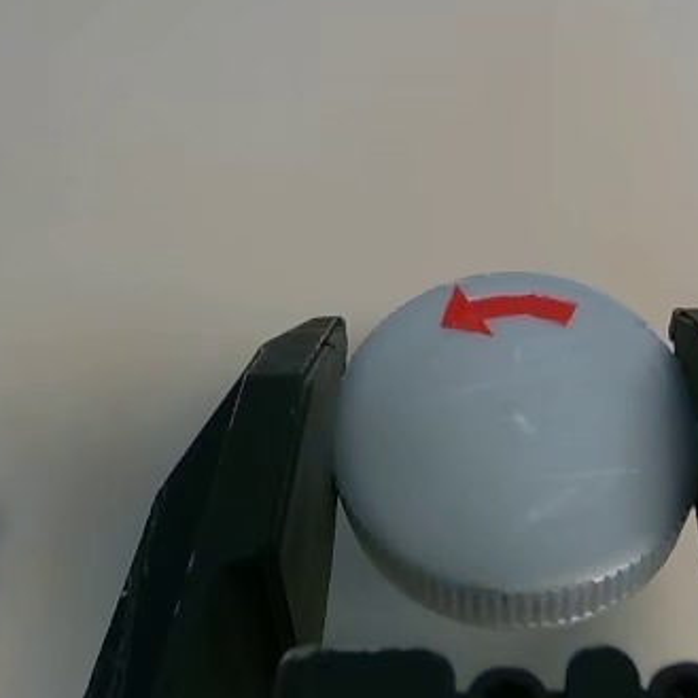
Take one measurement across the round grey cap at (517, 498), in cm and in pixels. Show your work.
Physical size ≈ 4.9 cm
Edge pixels: (517, 274), (517, 626)
Size in the image = 626 - 274 = 352 px
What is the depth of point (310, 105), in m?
0.229
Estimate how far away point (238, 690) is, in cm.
7.6
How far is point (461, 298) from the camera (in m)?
0.120
